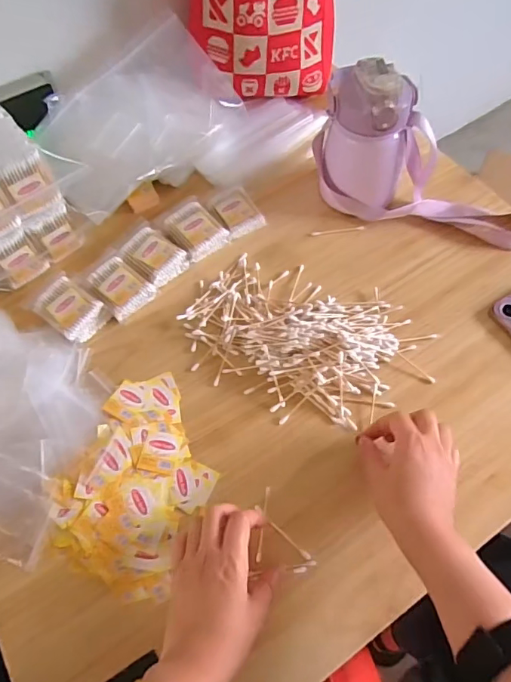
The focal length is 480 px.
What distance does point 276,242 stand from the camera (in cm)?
64.1

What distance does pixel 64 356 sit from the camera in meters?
0.563

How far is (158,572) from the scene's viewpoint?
18.34 inches

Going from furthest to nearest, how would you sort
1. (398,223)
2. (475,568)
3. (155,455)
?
(398,223) > (155,455) > (475,568)

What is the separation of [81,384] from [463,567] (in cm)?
42.4

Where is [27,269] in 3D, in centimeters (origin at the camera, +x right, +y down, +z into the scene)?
(-29.1, -9.2, 61.3)

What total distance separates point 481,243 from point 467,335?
0.143 metres

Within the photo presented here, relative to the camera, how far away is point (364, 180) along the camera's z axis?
0.602m

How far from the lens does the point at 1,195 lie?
0.538 meters

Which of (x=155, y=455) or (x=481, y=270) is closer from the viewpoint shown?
(x=155, y=455)

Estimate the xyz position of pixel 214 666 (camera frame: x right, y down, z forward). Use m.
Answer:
(-0.031, 0.246, 0.366)

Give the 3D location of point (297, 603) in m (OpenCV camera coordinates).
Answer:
(0.040, 0.249, 0.457)

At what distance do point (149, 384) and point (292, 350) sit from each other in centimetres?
17.0

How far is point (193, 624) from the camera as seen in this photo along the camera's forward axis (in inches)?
15.11

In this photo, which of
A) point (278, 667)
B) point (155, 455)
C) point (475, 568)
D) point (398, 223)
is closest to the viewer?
point (475, 568)

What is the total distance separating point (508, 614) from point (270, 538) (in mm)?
211

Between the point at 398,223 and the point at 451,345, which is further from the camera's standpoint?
the point at 398,223

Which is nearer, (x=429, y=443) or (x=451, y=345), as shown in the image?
(x=429, y=443)

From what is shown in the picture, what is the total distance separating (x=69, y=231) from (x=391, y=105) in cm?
41.8

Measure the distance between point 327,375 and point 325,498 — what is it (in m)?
0.128

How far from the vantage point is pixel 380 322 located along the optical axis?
568mm

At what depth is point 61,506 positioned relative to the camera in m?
0.488

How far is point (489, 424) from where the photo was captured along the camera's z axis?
20.49 inches
